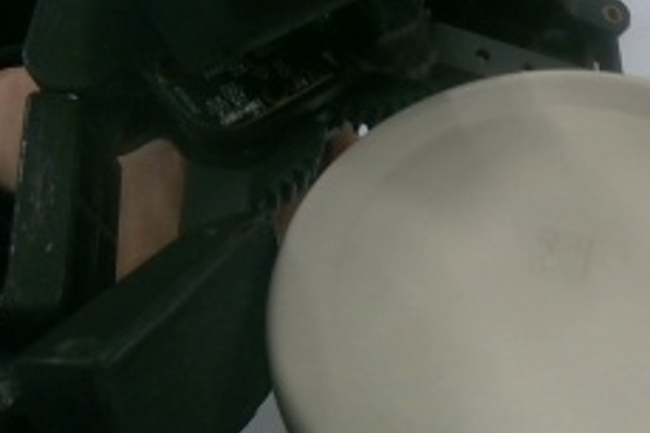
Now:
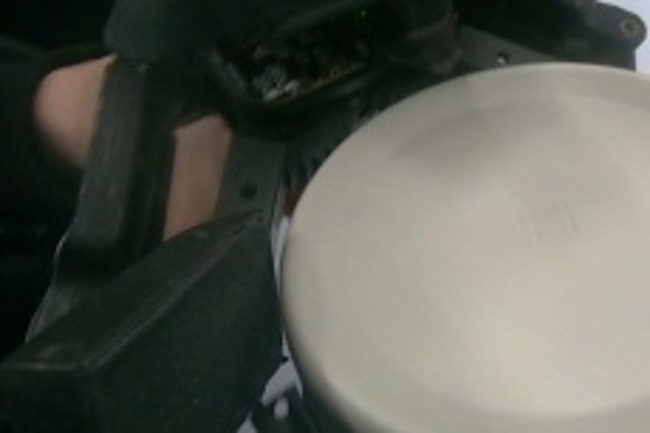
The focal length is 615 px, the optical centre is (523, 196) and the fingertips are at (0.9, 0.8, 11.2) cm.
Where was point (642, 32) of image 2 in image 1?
[626, 18]
